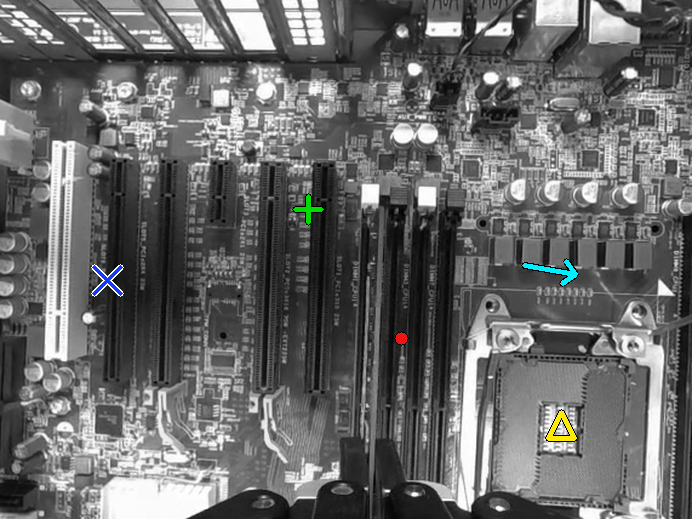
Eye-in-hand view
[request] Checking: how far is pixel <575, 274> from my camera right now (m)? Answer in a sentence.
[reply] It's about 0.190 m away.
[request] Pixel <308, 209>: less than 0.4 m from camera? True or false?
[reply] true
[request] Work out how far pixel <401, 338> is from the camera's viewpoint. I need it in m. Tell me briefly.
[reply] 0.190 m, roughly.
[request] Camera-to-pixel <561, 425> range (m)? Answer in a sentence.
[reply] It's about 0.187 m away.
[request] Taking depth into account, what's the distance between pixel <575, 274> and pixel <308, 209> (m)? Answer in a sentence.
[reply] The distance is about 0.109 m.
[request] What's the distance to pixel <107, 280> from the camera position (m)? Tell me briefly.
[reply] 0.187 m, roughly.
